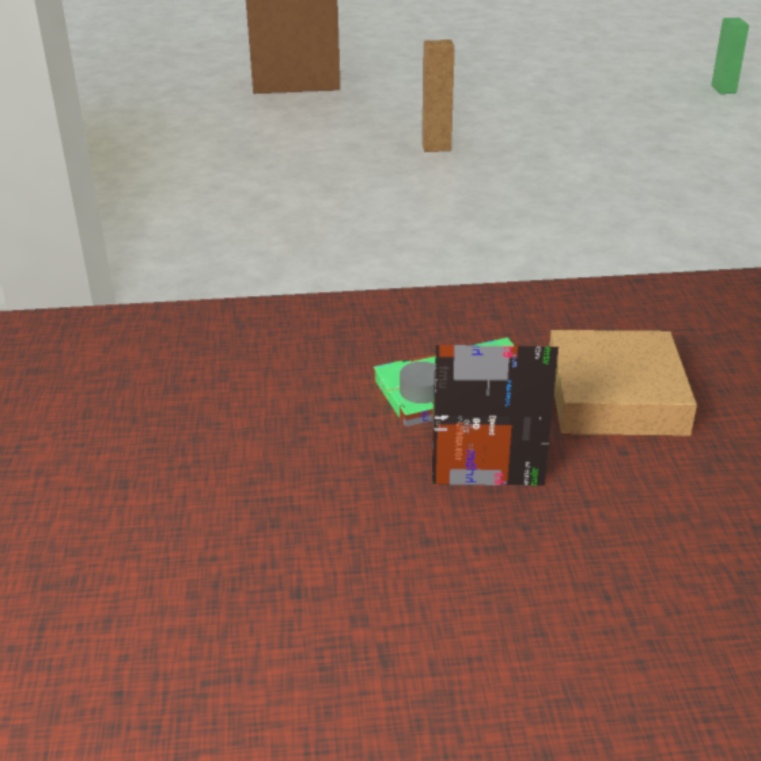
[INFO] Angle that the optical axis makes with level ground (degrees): 35°
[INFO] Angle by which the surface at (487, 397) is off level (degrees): 90°
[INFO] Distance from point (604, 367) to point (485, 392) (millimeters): 199 mm
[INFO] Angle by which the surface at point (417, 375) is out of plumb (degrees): 90°
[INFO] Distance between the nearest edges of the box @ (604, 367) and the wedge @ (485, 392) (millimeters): 23 mm
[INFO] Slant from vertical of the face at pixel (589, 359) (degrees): 90°
